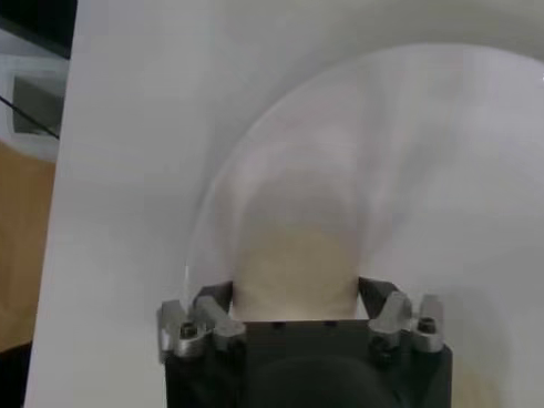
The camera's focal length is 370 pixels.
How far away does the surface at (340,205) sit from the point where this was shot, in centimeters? 25.0 cm.
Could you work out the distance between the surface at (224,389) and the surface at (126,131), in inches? 8.0 in.
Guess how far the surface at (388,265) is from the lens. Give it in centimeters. 24.6 cm.
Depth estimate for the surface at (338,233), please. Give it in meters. 0.249 m.
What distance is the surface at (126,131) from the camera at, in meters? 0.268 m.
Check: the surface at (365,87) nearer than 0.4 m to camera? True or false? True.
